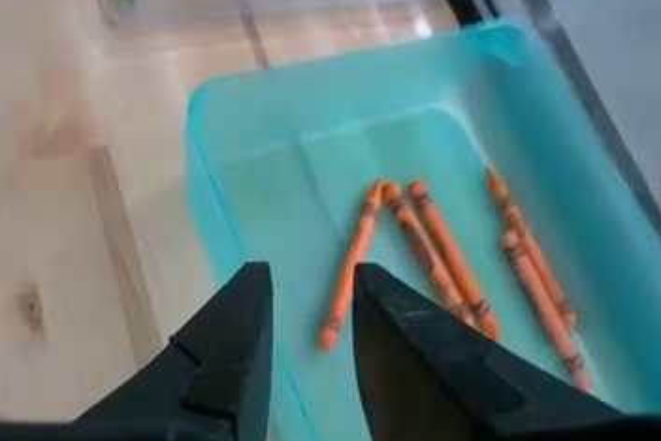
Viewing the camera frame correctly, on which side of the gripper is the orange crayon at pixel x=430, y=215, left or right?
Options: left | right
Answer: right
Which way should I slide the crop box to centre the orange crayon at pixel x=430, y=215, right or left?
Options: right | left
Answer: right
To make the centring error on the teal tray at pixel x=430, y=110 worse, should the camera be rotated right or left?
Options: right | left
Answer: left
